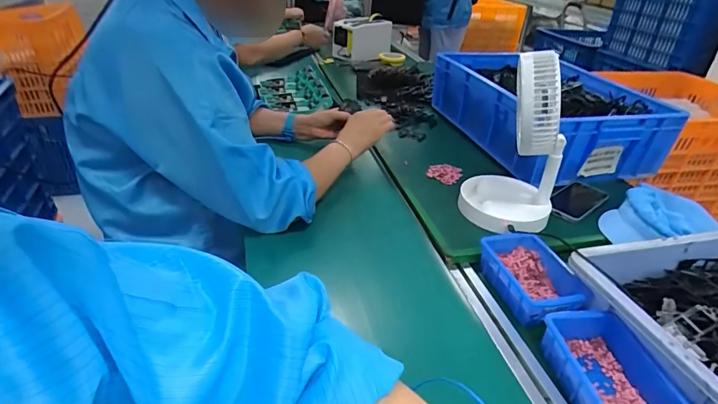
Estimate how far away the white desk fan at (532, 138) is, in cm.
70.5
